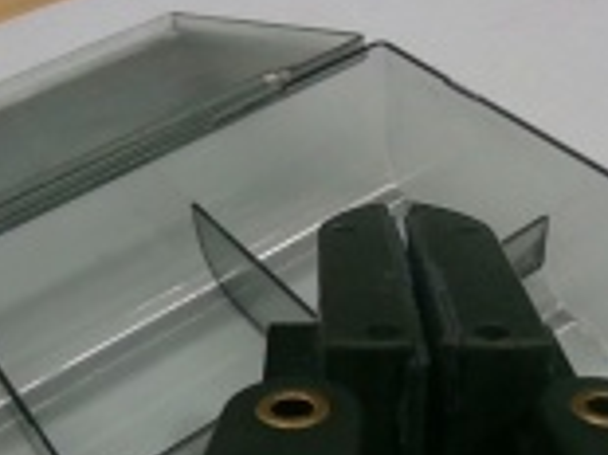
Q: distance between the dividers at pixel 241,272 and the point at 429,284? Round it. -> 5 inches.
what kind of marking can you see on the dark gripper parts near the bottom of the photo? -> there are brass-coloured rings around the holes in them.
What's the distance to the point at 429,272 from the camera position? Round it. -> 4 inches.
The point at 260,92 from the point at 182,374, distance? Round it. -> 3 inches.
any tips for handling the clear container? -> go gently, avoid hitting the thin walls
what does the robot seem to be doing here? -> it seems to be reaching its gripper into or over an open clear plastic container.
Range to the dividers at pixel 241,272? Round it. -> 8 inches.
